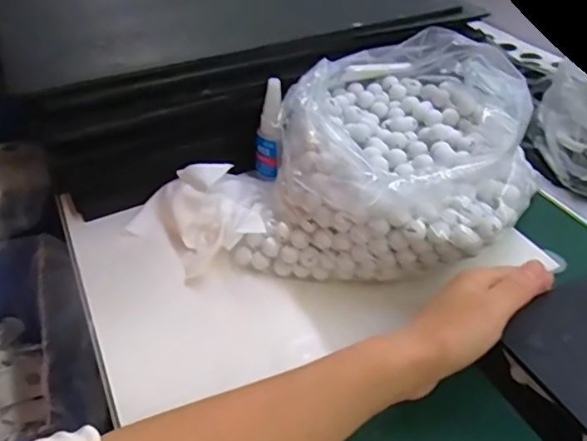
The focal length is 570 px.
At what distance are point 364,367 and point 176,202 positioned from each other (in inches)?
10.59

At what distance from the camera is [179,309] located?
0.48m

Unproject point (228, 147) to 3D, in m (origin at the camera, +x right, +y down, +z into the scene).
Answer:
(-0.068, -0.075, 0.588)

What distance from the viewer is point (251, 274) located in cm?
50.4

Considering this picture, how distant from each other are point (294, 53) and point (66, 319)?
51.5cm

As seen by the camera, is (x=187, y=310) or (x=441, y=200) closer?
(x=441, y=200)

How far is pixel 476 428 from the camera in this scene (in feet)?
1.23

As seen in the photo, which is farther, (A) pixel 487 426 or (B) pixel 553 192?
(B) pixel 553 192

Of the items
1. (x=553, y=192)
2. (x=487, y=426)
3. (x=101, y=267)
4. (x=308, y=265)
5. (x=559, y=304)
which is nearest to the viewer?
(x=487, y=426)

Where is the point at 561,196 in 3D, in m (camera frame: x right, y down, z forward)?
(0.276, -0.024, 0.583)

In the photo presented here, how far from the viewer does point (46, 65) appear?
58.3 cm

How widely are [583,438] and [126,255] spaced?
1.290ft

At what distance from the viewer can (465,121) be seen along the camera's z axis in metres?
0.52

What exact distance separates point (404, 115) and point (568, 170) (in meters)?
0.19

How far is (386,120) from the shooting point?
0.53 m

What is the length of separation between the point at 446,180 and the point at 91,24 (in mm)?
436

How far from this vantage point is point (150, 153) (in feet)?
1.83

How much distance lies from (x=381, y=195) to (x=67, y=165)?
0.30 meters

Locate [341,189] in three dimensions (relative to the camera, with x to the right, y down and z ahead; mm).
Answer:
(37, -24, 440)

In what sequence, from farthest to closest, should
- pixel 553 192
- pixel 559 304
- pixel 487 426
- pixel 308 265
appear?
pixel 553 192
pixel 308 265
pixel 559 304
pixel 487 426

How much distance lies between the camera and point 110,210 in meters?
0.57

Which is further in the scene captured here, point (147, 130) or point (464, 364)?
point (147, 130)

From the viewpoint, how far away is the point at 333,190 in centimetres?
44.5
